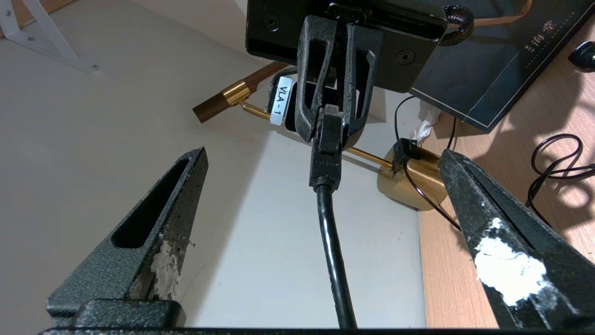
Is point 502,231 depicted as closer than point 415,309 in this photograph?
Yes

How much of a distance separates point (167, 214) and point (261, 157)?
1.851 ft

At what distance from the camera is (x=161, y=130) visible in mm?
586

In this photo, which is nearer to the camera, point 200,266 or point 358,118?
point 358,118

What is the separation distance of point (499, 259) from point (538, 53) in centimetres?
55.4

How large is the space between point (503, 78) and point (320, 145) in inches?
20.88

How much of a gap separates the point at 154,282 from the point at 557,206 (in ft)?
1.632

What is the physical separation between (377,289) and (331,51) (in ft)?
1.656

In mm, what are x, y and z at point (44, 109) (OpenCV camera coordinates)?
(-441, -107, 523)

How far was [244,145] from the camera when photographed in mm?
646

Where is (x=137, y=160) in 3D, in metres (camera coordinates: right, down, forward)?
(-0.283, -0.018, 0.533)

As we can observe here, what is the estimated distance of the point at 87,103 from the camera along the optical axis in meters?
0.558

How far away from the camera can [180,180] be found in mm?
96

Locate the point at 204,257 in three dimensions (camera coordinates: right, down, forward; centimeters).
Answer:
(-14.9, 14.0, 48.7)

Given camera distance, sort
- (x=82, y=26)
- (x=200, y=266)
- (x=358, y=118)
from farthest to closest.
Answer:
(x=82, y=26) → (x=200, y=266) → (x=358, y=118)

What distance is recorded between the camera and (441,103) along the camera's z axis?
544mm

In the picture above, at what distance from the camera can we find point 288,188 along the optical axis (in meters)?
0.621

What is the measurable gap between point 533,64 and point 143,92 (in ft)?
2.348

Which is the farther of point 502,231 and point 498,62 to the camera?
point 498,62

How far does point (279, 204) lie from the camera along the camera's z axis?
59.2cm

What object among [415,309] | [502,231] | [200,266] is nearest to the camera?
[502,231]

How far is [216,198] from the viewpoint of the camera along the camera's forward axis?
0.553 meters

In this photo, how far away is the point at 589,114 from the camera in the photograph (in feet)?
1.309
